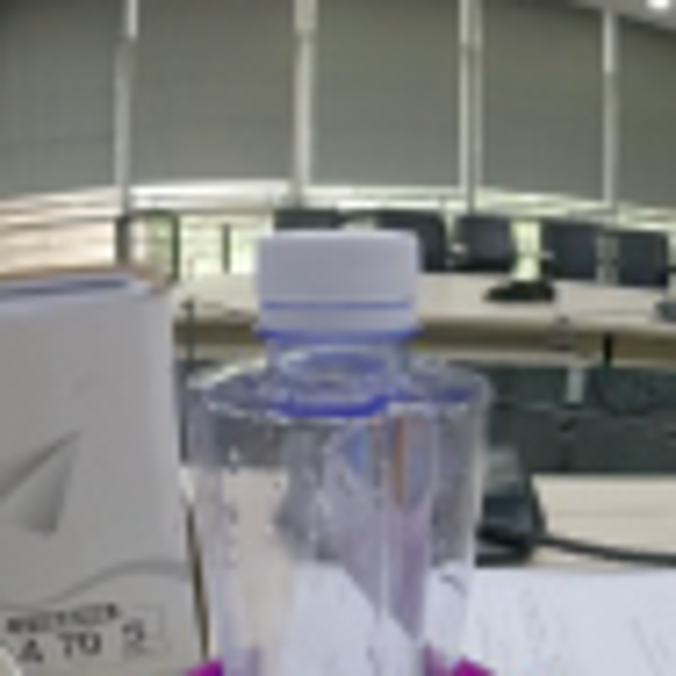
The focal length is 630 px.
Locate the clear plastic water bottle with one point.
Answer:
(334, 586)

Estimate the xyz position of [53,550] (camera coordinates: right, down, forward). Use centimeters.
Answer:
(-13.8, 9.9, 26.9)

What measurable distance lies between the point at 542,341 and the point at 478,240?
3464 millimetres

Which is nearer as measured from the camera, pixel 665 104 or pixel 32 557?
pixel 32 557

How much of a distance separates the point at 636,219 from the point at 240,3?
12.786 feet

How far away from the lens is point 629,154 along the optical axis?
5129mm

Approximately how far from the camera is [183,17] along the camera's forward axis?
4425 millimetres

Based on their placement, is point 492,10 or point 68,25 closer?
point 68,25

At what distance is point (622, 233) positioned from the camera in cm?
484.3

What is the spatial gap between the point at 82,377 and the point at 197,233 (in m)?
4.714

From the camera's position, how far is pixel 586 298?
1.920m

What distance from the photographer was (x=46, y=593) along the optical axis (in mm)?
272

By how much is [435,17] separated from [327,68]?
1.019 metres

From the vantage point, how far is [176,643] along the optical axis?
310 millimetres

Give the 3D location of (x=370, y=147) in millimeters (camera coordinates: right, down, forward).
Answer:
(255, -1542, 4898)

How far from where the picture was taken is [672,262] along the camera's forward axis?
5028 mm

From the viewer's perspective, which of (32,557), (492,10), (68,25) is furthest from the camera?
(492,10)

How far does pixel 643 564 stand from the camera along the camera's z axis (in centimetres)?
43.2
